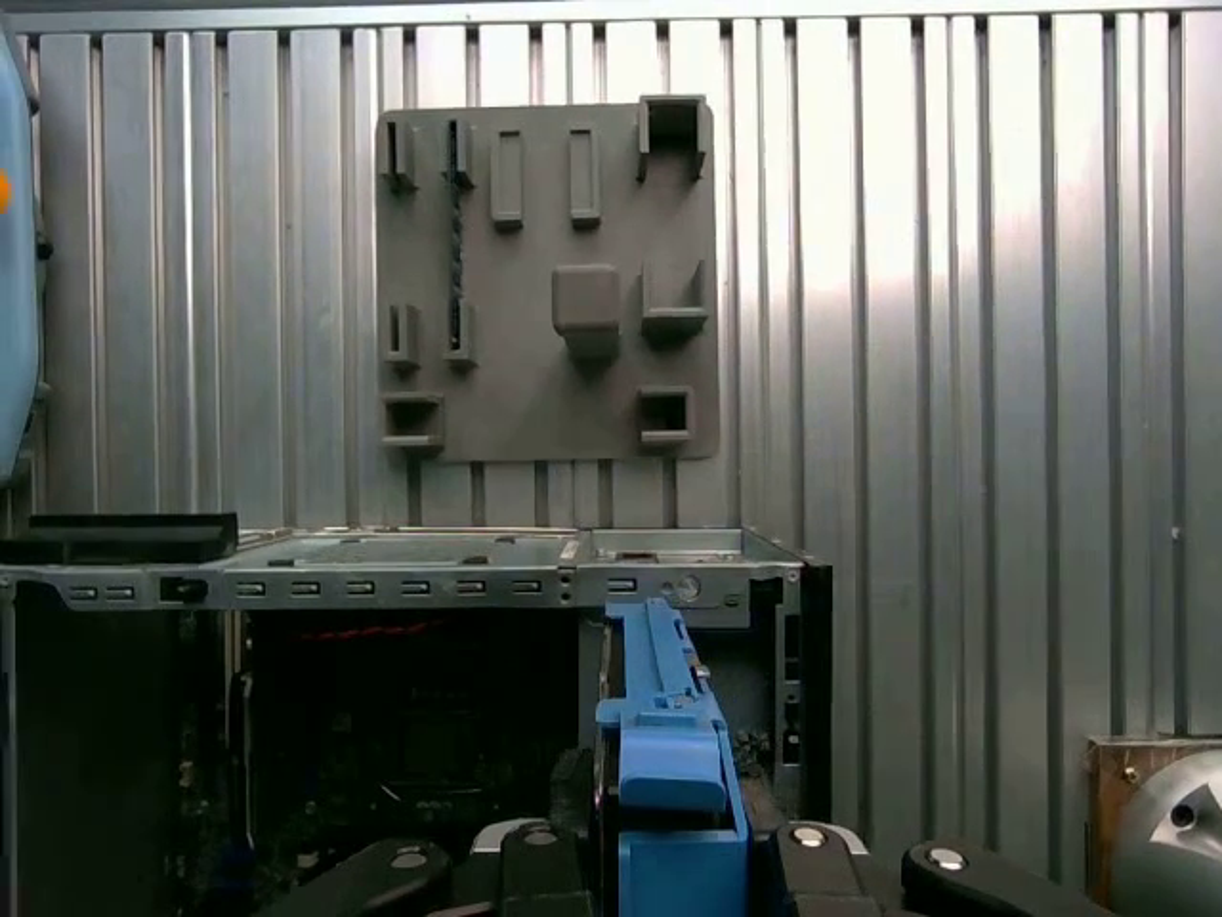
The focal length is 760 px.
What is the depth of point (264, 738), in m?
0.394
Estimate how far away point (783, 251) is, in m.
0.467
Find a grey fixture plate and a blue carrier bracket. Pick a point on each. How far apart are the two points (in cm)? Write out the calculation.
Grey fixture plate: pixel (531, 358), depth ~ 46.0 cm
Blue carrier bracket: pixel (669, 725), depth ~ 13.5 cm
Offset in the image plane ~ 12.7 cm
Depth offset = 46.0 - 13.5 = 32.5 cm
Total distance = sqrt(offset in the image plane**2 + depth offset**2) = sqrt(12.7**2 + 32.5**2) = 34.9 cm
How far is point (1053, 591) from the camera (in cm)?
46.6
